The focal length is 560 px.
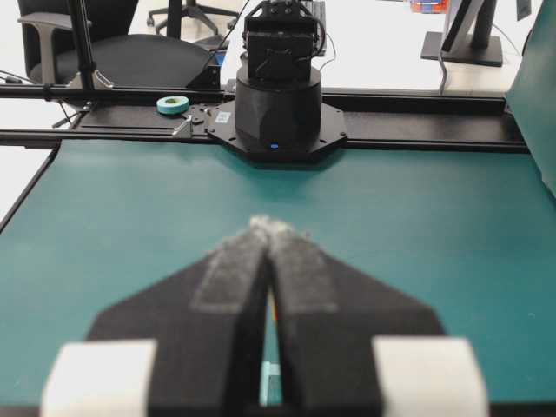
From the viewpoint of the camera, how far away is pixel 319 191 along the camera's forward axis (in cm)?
73.1

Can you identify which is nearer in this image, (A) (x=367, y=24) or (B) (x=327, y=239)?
(B) (x=327, y=239)

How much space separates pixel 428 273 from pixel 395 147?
294 millimetres

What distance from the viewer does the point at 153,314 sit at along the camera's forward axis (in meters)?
0.07

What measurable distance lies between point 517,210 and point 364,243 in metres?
0.21

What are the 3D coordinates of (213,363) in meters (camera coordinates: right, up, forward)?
(-0.007, -0.017, 0.063)

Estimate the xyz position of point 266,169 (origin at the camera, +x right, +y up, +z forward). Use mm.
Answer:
(-11, 64, 780)

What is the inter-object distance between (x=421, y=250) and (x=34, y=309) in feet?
1.32

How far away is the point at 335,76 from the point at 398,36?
316mm

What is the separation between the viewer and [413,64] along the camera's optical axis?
1.19 metres

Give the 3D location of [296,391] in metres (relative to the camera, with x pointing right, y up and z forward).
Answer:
(0.003, -0.020, 0.066)

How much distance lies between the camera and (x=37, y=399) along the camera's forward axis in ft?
1.48

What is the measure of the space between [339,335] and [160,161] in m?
0.76

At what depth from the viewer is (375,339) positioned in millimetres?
66

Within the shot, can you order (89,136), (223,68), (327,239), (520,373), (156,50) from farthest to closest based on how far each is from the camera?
(156,50) → (223,68) → (89,136) → (327,239) → (520,373)

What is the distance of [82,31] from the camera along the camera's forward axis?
93.8 centimetres

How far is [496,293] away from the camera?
560mm

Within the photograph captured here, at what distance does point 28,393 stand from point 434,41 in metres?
1.15

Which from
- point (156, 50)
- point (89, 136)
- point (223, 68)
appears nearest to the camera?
point (89, 136)

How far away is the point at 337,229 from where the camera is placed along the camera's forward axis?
0.66 metres

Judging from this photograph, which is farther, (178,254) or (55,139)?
(55,139)

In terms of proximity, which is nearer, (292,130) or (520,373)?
(520,373)

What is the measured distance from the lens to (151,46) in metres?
2.03
